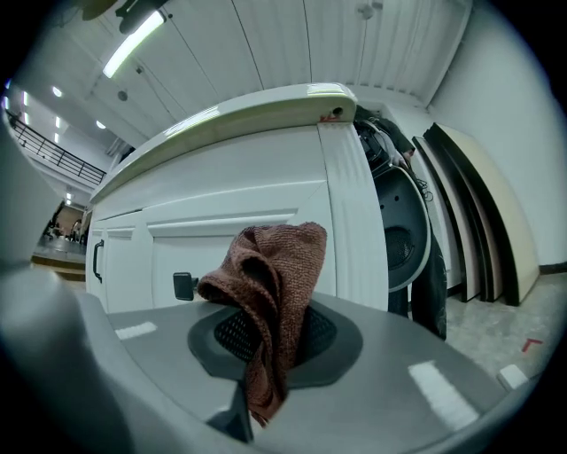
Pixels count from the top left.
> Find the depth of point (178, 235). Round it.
around 15 cm
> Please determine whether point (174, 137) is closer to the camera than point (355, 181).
no
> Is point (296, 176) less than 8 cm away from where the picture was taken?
no
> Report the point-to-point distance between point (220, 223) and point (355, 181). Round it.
around 15 cm
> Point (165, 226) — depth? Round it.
around 15 cm
